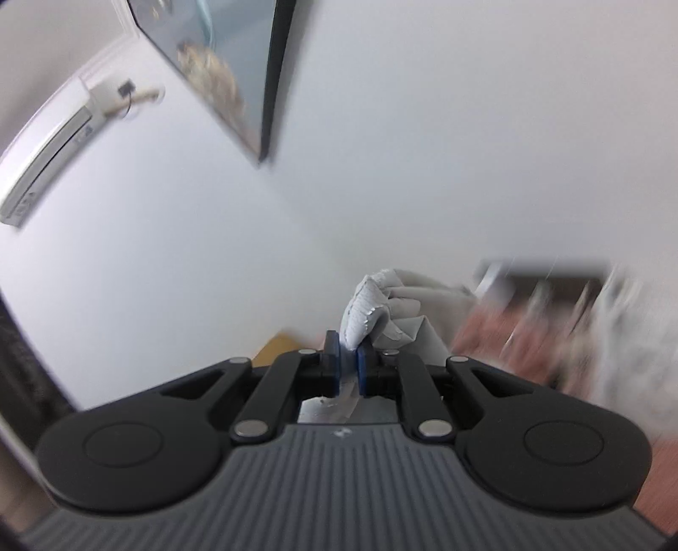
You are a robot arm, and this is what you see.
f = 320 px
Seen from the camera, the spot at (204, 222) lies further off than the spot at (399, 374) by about 116.0 centimetres.
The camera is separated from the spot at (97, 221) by 106.9 centimetres.
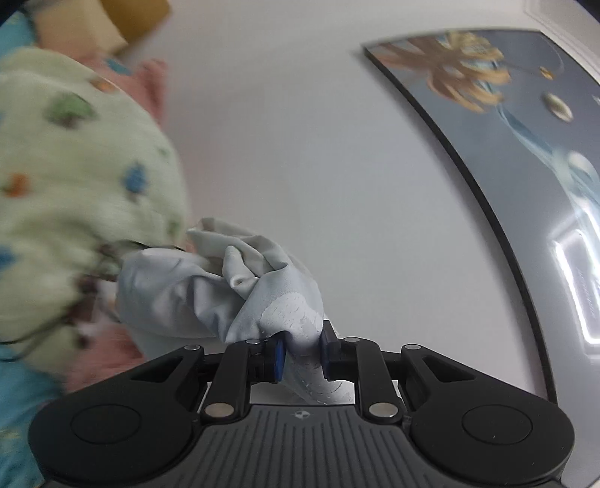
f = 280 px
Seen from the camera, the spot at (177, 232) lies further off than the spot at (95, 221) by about 19.5 centimetres.
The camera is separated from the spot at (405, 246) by 55.9 centimetres.
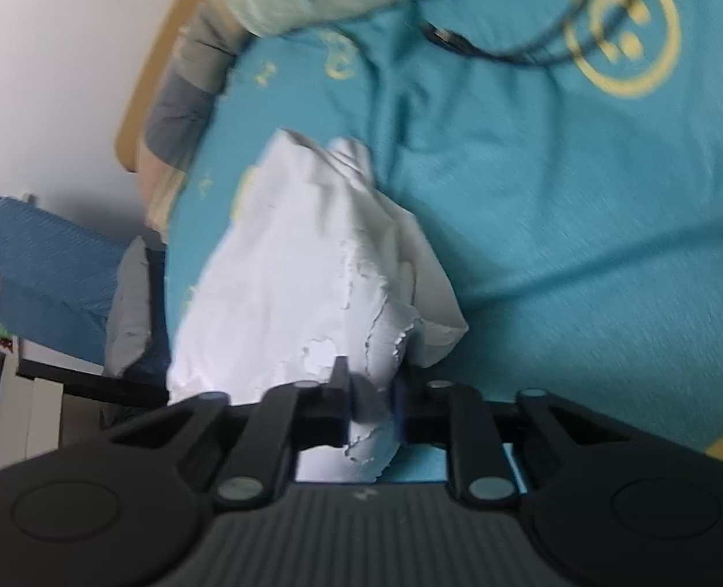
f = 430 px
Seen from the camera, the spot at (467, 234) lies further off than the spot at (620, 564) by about 15.3 centimetres.
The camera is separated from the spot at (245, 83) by 60.5 centimetres.
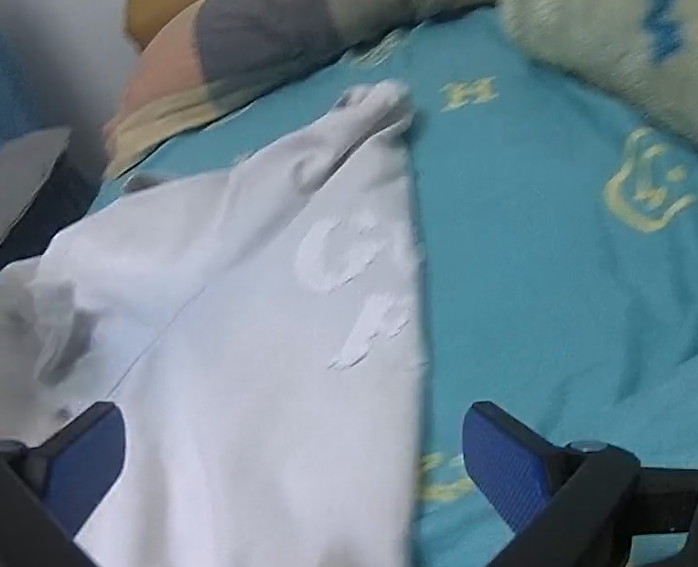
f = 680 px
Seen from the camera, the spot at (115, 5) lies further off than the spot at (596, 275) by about 82.8 centimetres.
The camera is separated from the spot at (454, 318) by 31.4 centimetres.
